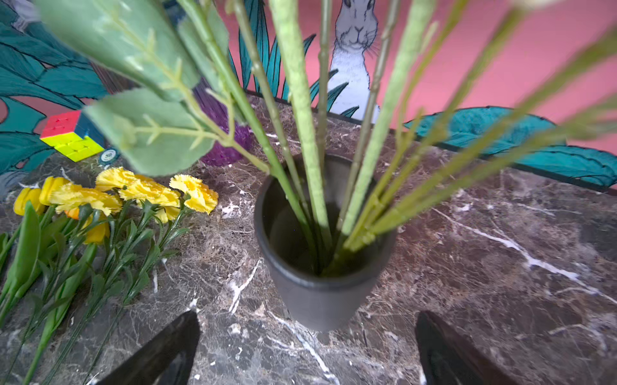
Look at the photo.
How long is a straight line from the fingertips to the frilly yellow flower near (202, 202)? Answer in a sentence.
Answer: The distance from the fingertips to the frilly yellow flower near (202, 202) is 26.5 cm.
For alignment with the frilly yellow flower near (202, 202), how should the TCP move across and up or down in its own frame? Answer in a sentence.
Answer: In gripper coordinates, pointing the fingers straight at the frilly yellow flower near (202, 202) calls for a shift of 15.0 cm left and 5.6 cm down.
